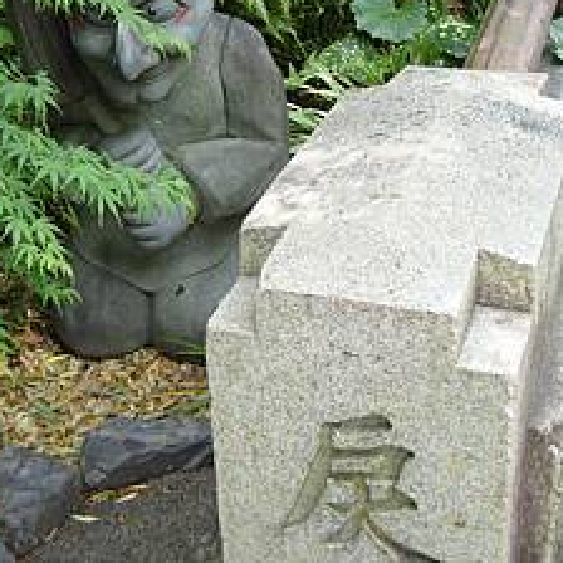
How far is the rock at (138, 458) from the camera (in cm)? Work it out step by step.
Endpoints: (80, 458), (212, 444)
Real size ≈ 36.8 cm
Size in pixels = √((212 − 80)² + (458 − 444)²) = 133 px
Focal length ≈ 1210 px
Distance from the camera = focal length × real size / size in pixels = 1210 × 36.8 / 133 = 334.8 cm
